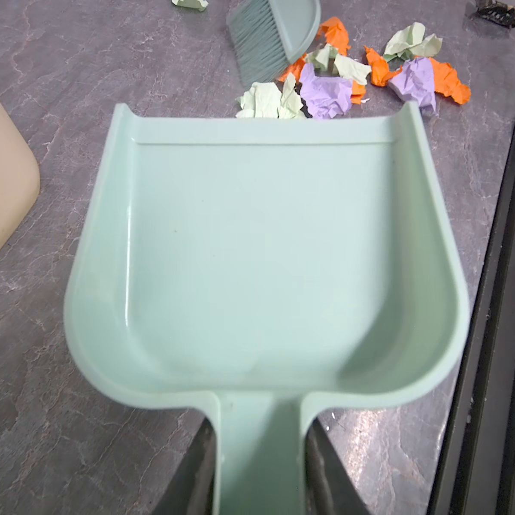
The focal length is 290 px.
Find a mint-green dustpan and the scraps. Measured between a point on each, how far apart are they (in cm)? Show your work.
Mint-green dustpan: at (263, 249), depth ≈ 13.0 cm
Scraps: at (325, 89), depth ≈ 36.0 cm
Offset across the image ≈ 21.1 cm
Depth offset = 36.0 - 13.0 = 23.0 cm
Distance = sqrt(offset across the image^2 + depth offset^2) = sqrt(21.1^2 + 23.0^2) = 31.2 cm
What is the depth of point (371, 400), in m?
0.082
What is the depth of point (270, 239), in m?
0.132
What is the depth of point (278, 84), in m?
0.358
